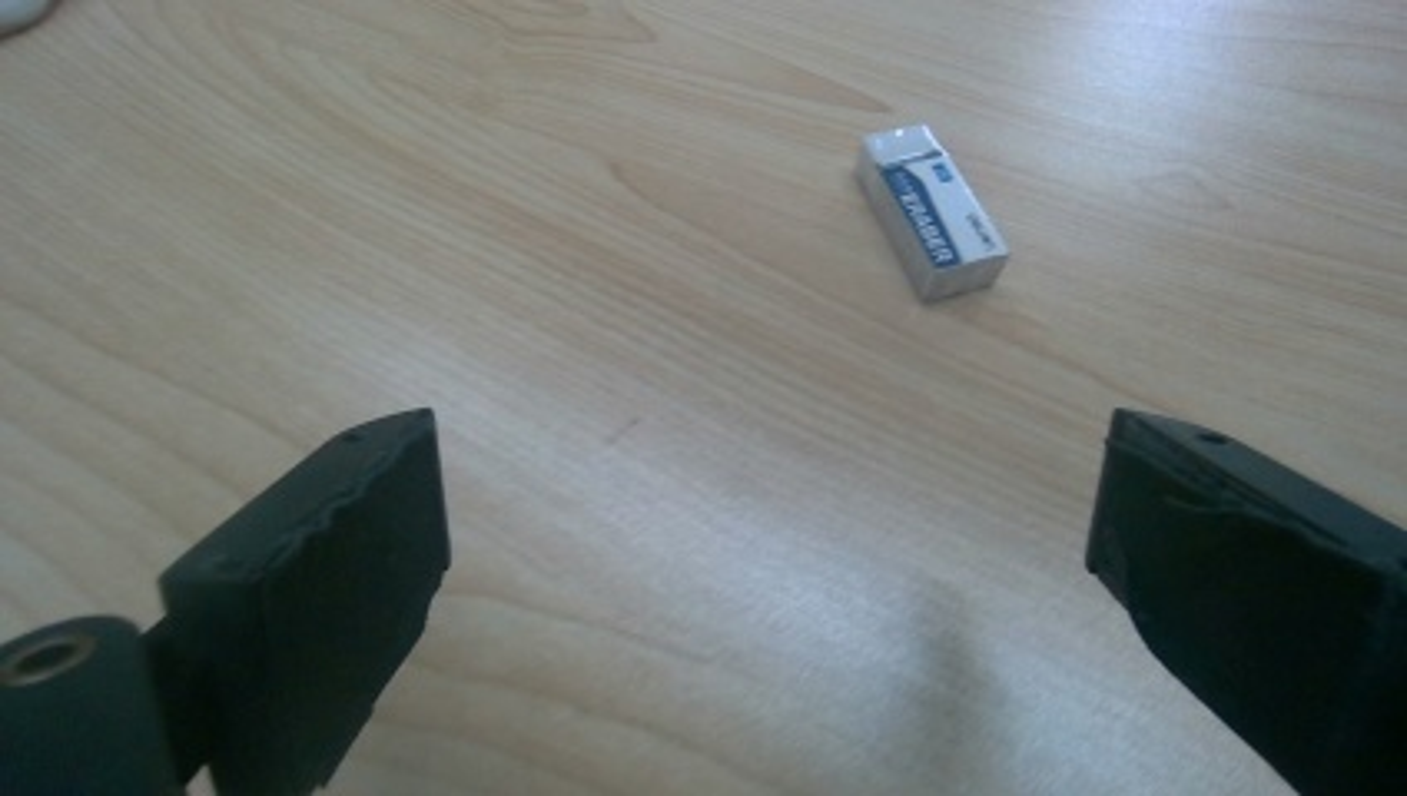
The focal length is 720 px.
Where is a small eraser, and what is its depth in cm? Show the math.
Pixel: (950, 243)
Edges: (886, 233), (971, 189)
Size in the image = √((971 − 886)² + (233 − 189)²) = 96 px
Physical size ≈ 2.1 cm
Depth = focal length × physical size / size in the image = 720 × 2.1 / 96 = 15.8 cm
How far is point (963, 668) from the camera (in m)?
0.124
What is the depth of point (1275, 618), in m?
0.067
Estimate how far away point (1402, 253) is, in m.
0.164
